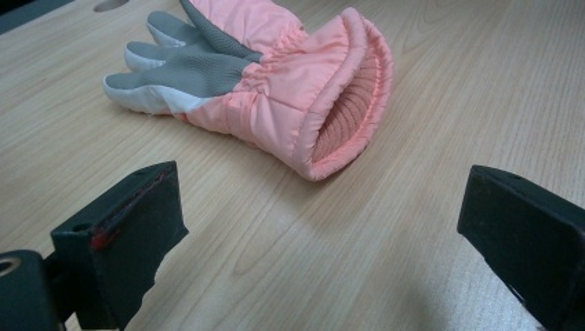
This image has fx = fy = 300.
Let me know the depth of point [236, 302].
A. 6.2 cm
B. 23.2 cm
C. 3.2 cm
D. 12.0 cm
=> D
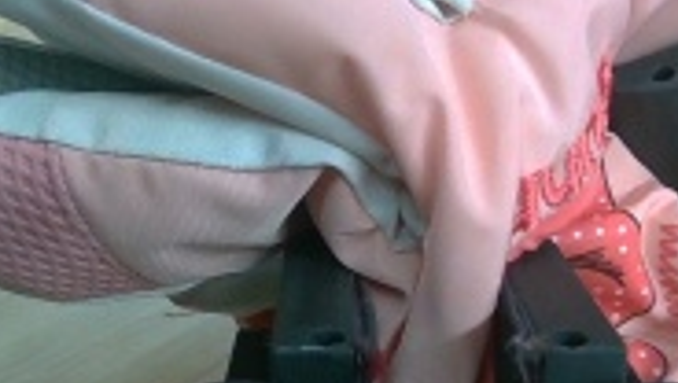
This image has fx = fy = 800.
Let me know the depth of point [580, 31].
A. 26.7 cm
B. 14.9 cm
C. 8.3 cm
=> C
